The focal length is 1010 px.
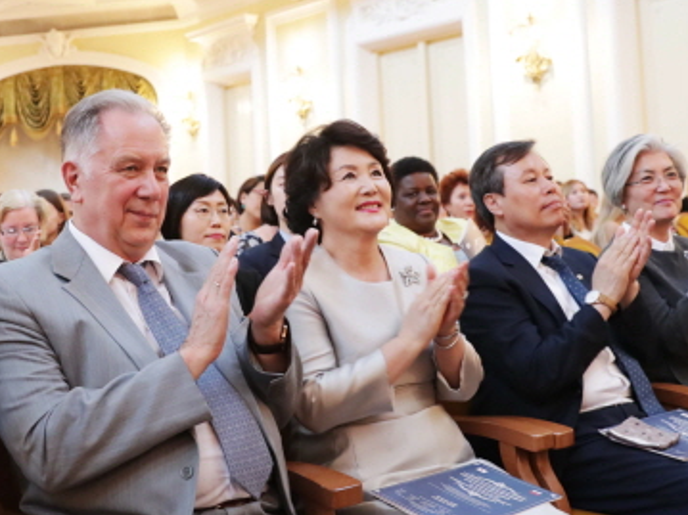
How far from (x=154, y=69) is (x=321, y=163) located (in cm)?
994

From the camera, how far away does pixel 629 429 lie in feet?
8.28

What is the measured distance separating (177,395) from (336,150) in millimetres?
923

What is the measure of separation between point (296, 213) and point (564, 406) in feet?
2.65

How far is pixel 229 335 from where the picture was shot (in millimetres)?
2005

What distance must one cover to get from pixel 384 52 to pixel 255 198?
4.31 metres

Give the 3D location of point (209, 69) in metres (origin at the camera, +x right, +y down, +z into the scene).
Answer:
(-1.53, -2.13, 11.31)

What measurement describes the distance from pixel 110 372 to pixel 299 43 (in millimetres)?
8660

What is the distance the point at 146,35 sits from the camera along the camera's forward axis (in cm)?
1195

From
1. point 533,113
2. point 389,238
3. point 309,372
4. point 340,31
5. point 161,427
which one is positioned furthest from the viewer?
point 340,31

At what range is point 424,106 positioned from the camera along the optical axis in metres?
9.24

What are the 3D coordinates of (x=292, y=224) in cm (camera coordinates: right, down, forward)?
(-13, -8, 250)

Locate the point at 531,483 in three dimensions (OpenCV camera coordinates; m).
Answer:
(0.42, 0.51, 2.32)

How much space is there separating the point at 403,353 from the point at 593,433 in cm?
66

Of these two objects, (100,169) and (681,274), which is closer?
(100,169)

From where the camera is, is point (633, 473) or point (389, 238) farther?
point (389, 238)

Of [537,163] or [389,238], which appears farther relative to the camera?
[389,238]

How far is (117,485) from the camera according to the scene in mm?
1778

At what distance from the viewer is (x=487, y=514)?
202cm

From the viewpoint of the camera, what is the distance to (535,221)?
273 cm

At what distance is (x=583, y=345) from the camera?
2435mm

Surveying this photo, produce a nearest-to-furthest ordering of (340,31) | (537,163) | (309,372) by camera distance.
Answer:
(309,372), (537,163), (340,31)

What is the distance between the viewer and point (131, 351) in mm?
1843
